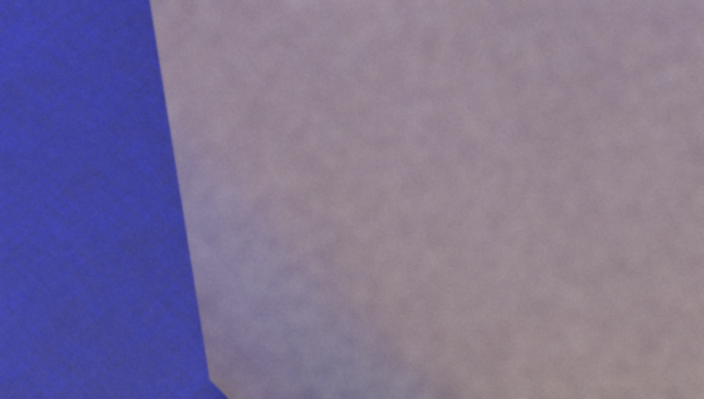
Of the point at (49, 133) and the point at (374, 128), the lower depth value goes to the point at (374, 128).
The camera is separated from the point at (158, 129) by 47.1 centimeters.
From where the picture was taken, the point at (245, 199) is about 33.7 centimeters away.
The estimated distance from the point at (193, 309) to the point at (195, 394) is 2.4 centimeters.
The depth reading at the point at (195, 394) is 42.2 centimeters.
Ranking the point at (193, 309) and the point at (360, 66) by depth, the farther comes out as the point at (193, 309).
